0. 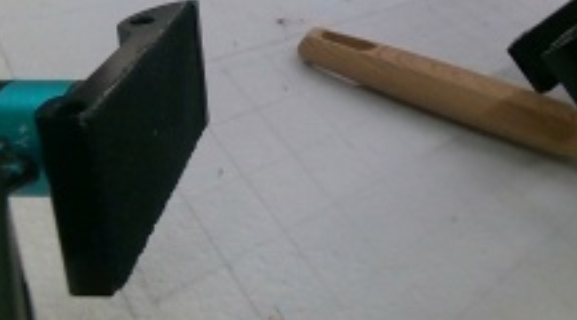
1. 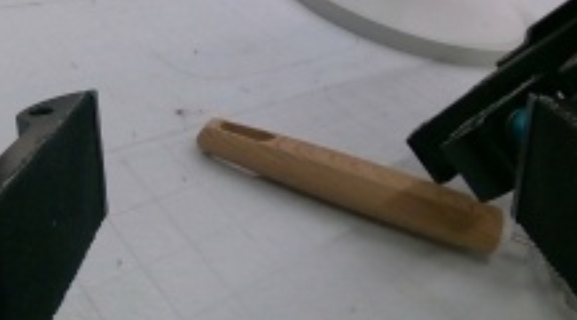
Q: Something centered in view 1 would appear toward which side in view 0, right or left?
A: Right.
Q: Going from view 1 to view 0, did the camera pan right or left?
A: Left.
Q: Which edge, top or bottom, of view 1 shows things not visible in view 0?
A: Top.
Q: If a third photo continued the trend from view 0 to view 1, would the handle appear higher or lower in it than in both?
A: Lower.
